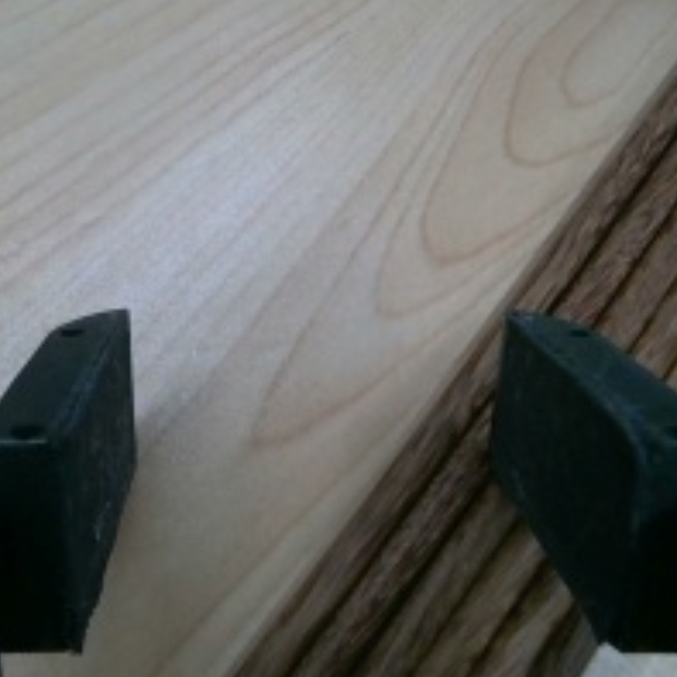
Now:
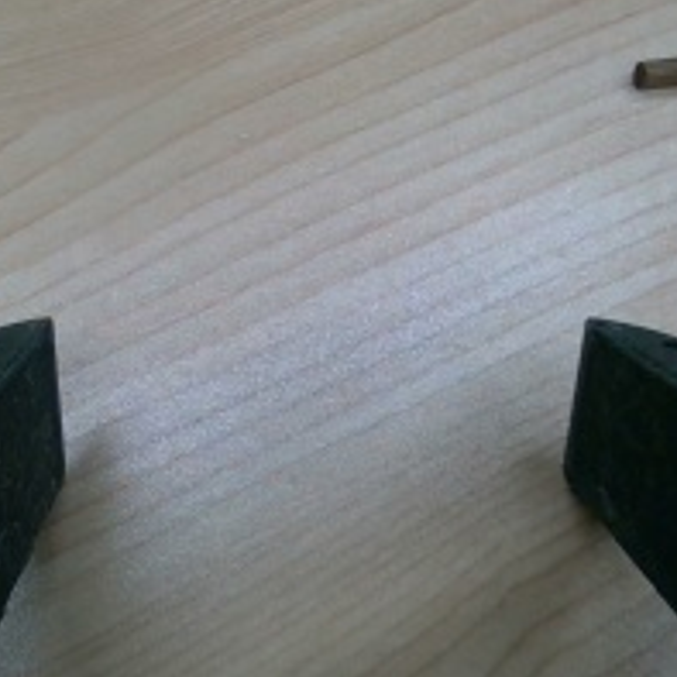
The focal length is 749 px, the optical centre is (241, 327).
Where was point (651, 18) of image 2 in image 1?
out of view
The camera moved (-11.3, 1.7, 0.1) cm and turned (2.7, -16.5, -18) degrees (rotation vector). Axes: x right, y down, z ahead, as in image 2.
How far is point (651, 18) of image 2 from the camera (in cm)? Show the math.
Match in image 1: out of view, so can't triangulate
Estimated depth ≈ 14.9 cm
